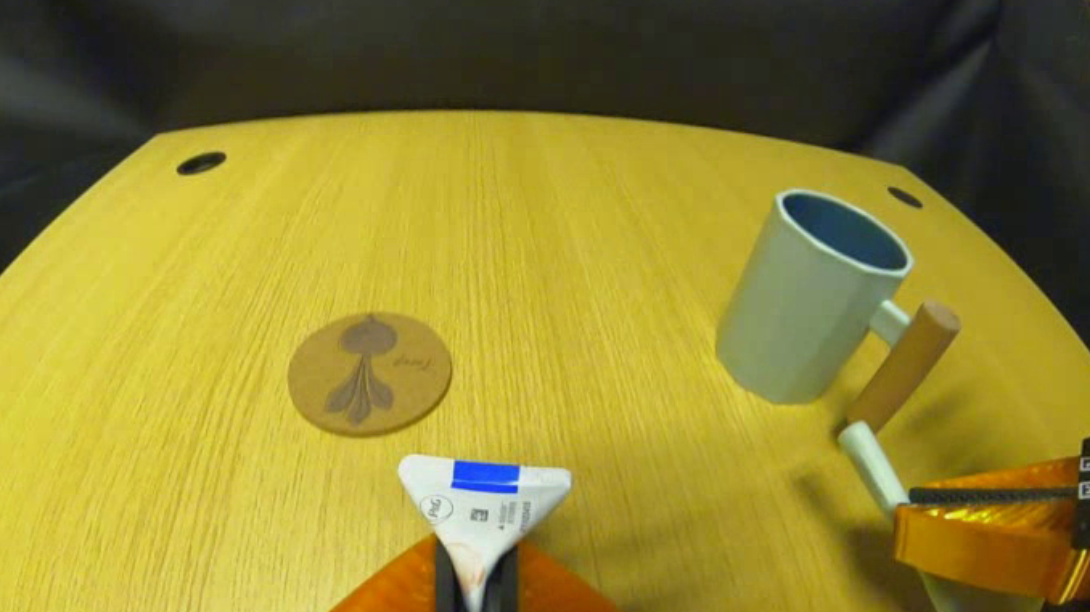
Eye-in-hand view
<question>Which sits further from the lens, the cup or the coaster?
[A] the coaster
[B] the cup</question>
<answer>[A] the coaster</answer>
<question>How much is the width of the coaster?
[A] 30 inches
[B] 7 inches
[C] 15 inches
[D] 3 inches</question>
<answer>[D] 3 inches</answer>
